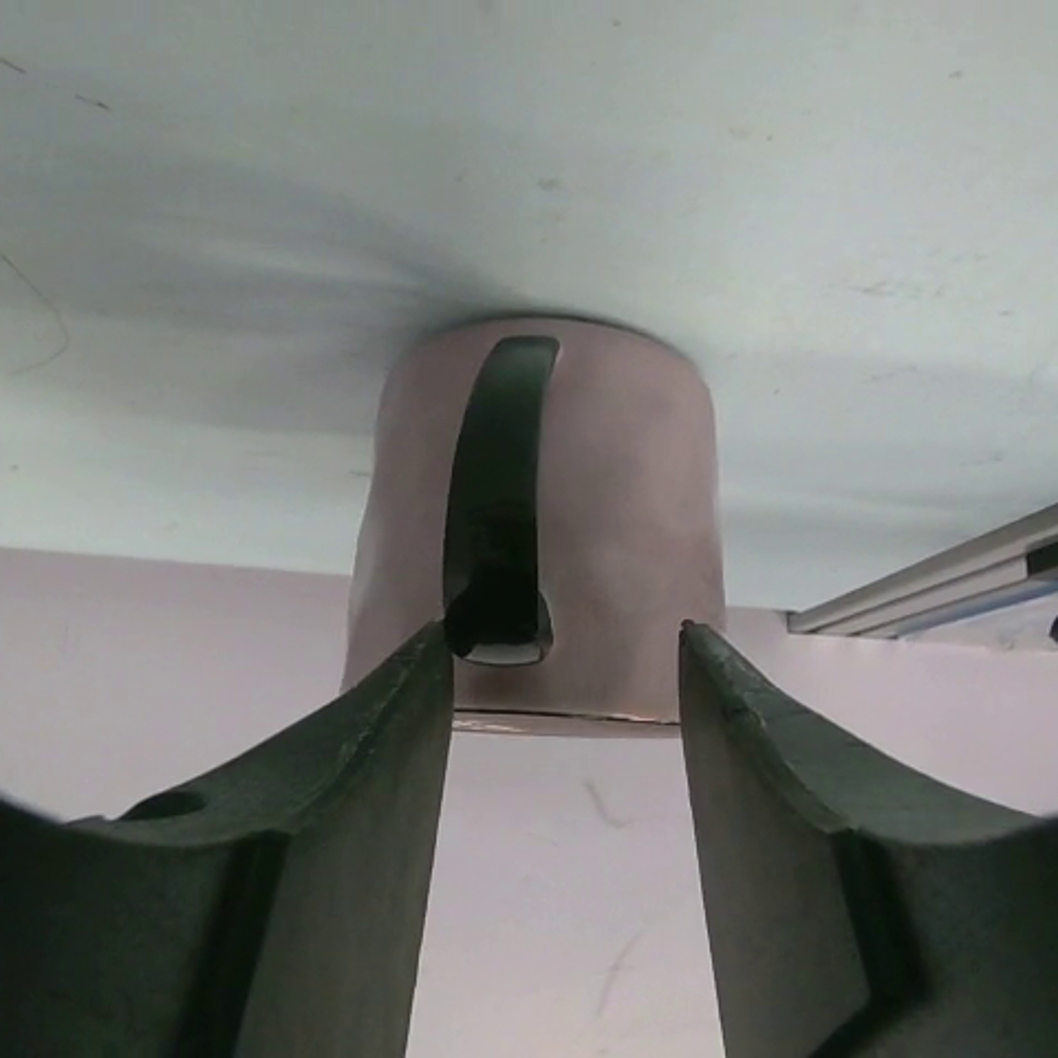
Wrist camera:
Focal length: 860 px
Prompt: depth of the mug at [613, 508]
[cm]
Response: 16.6 centimeters

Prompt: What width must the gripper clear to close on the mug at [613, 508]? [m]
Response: 0.077 meters

